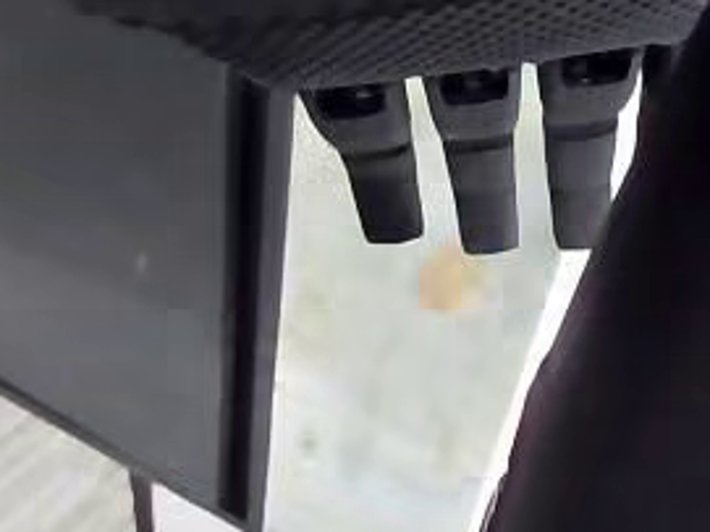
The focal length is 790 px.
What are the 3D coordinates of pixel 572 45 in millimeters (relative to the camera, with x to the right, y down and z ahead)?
(24, -24, 86)

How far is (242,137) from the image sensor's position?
0.451m

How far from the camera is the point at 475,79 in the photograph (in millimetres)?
138

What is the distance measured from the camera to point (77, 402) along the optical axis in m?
0.716

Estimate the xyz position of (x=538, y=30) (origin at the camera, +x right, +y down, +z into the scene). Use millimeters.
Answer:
(19, -25, 82)

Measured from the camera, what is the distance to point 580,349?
0.059m

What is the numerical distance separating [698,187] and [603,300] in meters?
0.012

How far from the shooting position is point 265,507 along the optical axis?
595mm

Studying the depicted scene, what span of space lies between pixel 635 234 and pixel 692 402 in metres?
0.012

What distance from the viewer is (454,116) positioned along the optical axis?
0.498 ft

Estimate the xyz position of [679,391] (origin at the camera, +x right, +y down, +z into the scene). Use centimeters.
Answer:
(2.2, 0.9, 5.1)

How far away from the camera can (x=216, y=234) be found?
1.644 ft

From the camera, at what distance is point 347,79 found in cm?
10.0

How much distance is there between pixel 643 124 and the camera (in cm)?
5.6
